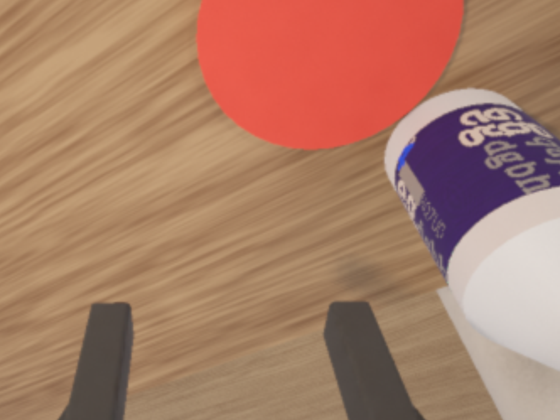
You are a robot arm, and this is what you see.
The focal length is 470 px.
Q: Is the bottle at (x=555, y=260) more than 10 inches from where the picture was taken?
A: no
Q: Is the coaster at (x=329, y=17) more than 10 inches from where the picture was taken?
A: no
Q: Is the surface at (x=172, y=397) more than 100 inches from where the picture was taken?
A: no
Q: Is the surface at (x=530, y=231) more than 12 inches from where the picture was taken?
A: no
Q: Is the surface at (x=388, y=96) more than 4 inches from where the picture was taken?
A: yes
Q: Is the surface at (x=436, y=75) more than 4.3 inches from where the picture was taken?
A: yes
